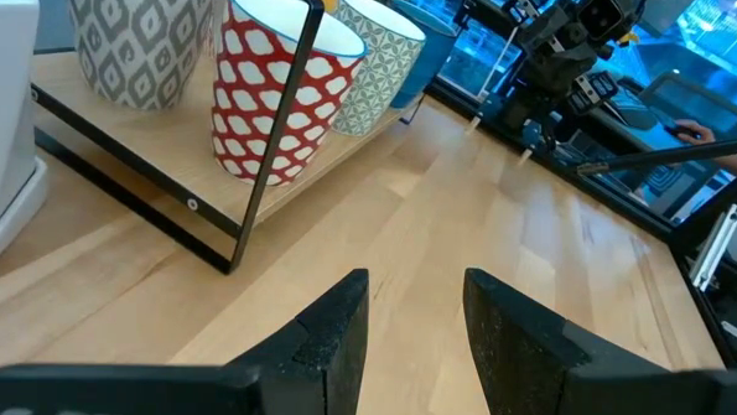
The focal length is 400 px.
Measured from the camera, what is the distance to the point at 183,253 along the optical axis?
27.2 centimetres

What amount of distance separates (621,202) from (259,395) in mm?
812

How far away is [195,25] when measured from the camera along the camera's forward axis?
0.269 meters

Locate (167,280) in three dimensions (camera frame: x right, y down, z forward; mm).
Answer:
(-126, 46, 252)

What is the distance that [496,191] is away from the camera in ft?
1.826

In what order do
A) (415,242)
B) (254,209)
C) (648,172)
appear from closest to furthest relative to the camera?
(254,209), (415,242), (648,172)

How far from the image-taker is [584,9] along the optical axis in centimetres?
54.1

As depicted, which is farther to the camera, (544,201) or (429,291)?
(544,201)

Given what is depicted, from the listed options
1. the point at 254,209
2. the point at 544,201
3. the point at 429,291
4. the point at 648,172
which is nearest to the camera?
the point at 254,209

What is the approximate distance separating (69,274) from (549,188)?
63.6 centimetres

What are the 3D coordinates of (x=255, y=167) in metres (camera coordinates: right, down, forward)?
(-0.073, -0.026, 0.264)

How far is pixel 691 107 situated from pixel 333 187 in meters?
1.958

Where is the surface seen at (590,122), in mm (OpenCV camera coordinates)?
(577, -222, 1026)

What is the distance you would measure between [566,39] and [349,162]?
337mm

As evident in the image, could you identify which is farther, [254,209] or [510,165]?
[510,165]

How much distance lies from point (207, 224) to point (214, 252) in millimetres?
28

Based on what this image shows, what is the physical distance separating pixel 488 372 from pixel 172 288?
0.220 m

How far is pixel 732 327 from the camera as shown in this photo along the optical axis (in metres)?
0.694

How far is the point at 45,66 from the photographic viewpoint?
0.925ft

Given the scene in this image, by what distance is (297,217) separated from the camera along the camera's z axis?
346 millimetres

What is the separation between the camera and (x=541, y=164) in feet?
2.365

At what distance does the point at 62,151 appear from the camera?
29.3 cm

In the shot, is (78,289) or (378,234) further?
(378,234)
